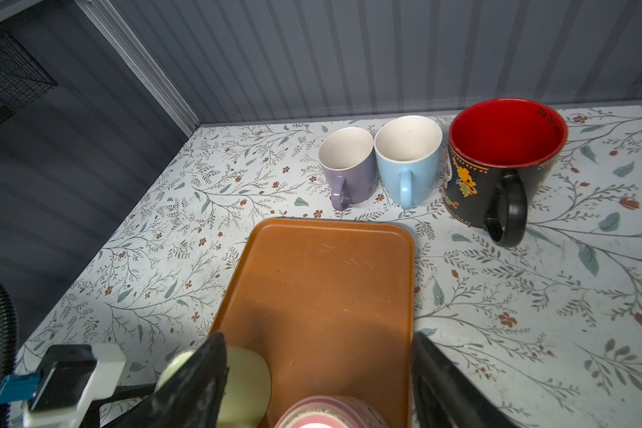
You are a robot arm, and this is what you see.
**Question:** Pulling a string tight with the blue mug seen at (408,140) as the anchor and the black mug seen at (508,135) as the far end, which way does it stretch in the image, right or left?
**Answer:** right

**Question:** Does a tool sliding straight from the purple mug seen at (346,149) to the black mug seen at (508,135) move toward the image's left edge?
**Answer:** no

